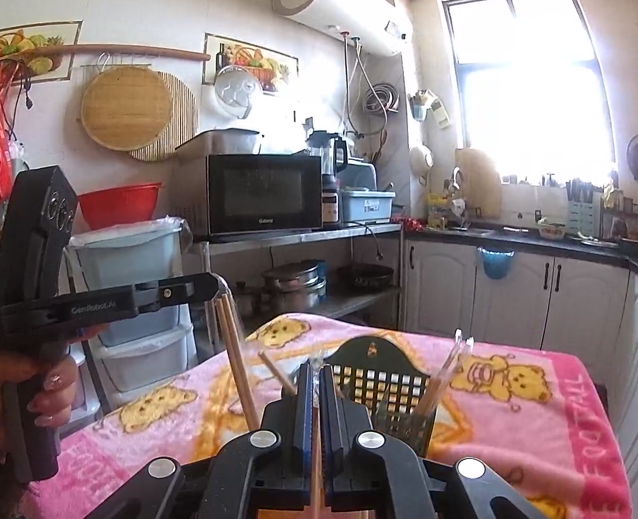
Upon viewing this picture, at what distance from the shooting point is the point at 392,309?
1854 millimetres

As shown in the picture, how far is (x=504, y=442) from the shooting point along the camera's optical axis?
0.350 m

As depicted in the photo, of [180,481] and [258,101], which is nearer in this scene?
[180,481]

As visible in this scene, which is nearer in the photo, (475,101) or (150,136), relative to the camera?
(150,136)

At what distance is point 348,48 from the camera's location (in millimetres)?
1717

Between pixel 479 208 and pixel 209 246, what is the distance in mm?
1733

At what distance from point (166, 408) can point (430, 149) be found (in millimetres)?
2246

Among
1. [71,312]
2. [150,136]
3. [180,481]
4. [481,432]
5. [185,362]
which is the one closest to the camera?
[180,481]

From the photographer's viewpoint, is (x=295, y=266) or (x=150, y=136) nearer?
(x=150, y=136)

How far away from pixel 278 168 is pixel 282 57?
95.9 centimetres

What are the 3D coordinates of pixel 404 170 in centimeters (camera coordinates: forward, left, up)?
(201.3, -55.5, 58.6)

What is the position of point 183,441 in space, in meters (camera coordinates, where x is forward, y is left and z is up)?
(0.391, 0.202, -0.263)

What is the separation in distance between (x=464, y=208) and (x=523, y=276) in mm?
695

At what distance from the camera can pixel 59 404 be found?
14.6cm

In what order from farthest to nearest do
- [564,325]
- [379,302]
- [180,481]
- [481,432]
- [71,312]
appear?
[379,302] > [564,325] > [481,432] > [71,312] > [180,481]

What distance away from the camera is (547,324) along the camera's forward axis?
1.270 metres

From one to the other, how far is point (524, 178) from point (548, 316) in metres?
0.987

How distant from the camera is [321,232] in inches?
50.95

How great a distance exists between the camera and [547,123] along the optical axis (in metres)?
1.623

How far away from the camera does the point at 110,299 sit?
0.149 m

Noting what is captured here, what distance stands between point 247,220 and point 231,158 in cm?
21.0

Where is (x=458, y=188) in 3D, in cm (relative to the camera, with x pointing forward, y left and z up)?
(172.3, -80.4, 42.7)

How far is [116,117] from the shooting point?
0.954m
